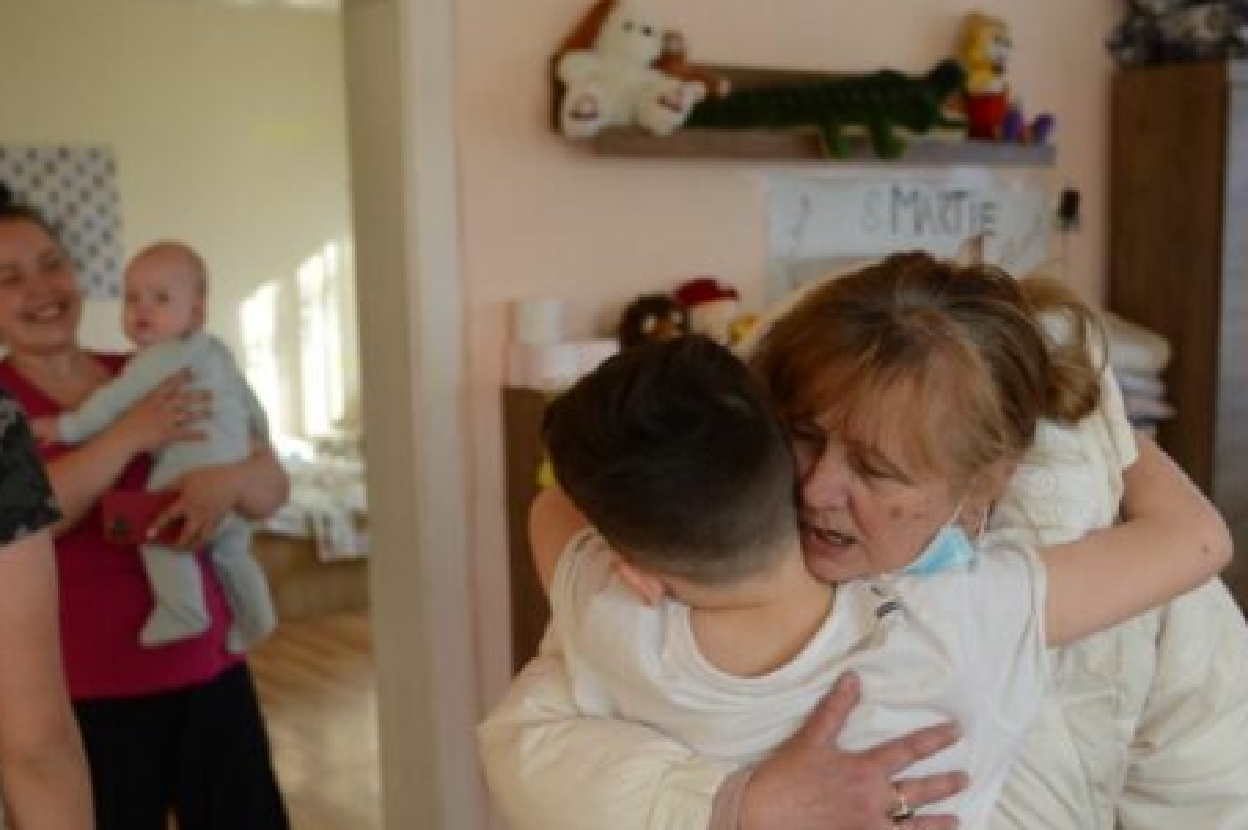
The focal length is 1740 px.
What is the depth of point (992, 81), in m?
4.062
